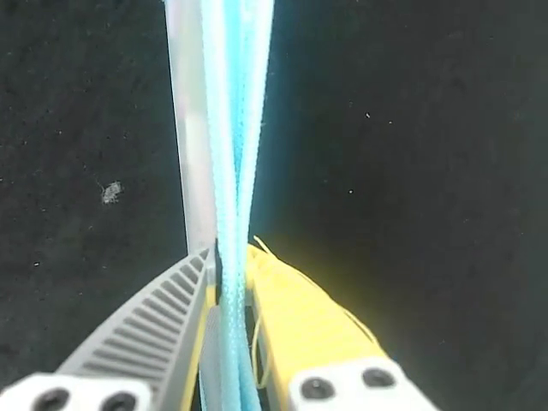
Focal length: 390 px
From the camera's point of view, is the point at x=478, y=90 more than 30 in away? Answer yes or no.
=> No.
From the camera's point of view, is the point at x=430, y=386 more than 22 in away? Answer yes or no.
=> No.
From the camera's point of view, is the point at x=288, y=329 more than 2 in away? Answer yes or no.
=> Yes.
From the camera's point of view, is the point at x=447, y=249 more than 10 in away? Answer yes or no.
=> Yes.
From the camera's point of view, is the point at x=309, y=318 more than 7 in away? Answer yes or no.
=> No.
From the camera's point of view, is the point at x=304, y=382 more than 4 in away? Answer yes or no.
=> No.
